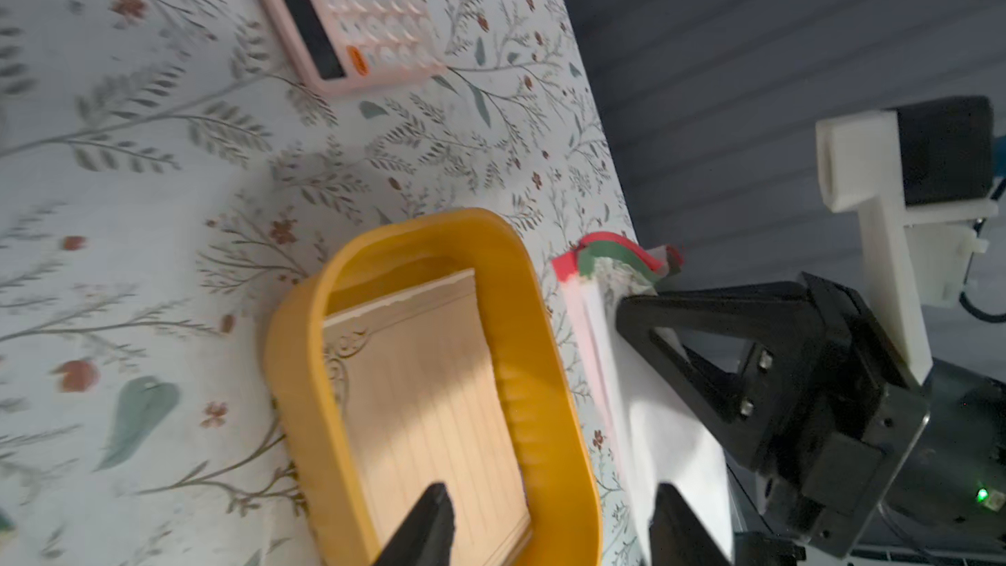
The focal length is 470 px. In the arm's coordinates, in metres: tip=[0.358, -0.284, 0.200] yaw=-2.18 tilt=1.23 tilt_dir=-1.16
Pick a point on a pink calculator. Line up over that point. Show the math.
Pink calculator: pixel (344, 5)
Where the gripper would land: (176, 500)
Gap right in the picture ~ 0.002 m
Gap up in the picture ~ 0.255 m
Picture right, in the arm's axes = (cos(yaw), sin(yaw)) = (cos(-2.18), sin(-2.18)) = (-0.572, -0.820)
Picture up, in the arm's axes = (-sin(yaw), cos(yaw)) = (0.820, -0.572)
Move = gap right * picture right + gap up * picture up = 0.002 * (-0.572, -0.820) + 0.255 * (0.820, -0.572) = (0.208, -0.147) m
Target = tip + move = (0.358, -0.284) + (0.208, -0.147) = (0.566, -0.431) m
Distance to move = sqrt(0.208**2 + (-0.147)**2) = 0.255 m
Lined up before moving (within 0.02 m)? 0.255 >= 0.02, so no
